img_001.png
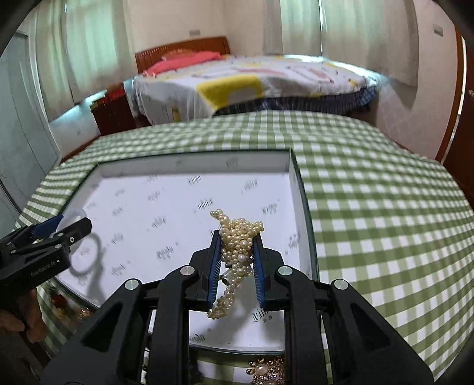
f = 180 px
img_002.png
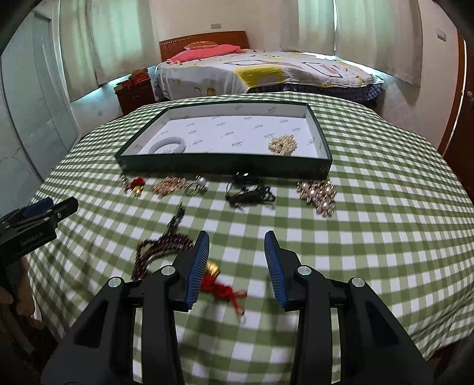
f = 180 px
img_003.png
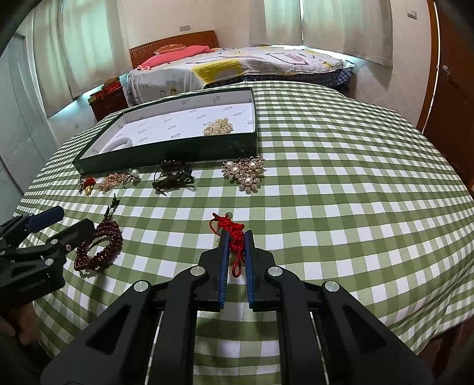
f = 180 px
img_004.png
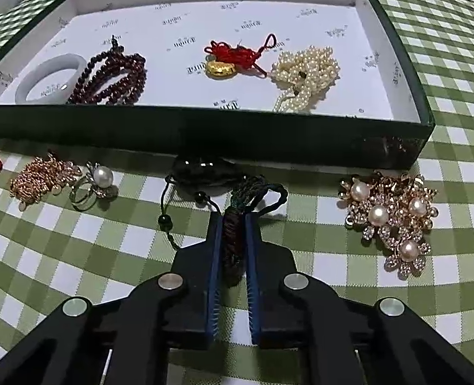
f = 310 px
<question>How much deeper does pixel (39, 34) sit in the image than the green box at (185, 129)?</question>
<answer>10 centimeters</answer>
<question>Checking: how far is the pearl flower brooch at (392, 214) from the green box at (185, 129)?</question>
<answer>10 centimeters</answer>
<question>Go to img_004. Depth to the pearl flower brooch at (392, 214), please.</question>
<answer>13 centimeters</answer>
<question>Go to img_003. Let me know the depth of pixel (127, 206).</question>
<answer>19 centimeters</answer>
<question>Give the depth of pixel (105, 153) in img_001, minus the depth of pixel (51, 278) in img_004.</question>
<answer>23 centimeters</answer>
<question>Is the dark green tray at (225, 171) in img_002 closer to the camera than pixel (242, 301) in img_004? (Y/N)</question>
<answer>N</answer>
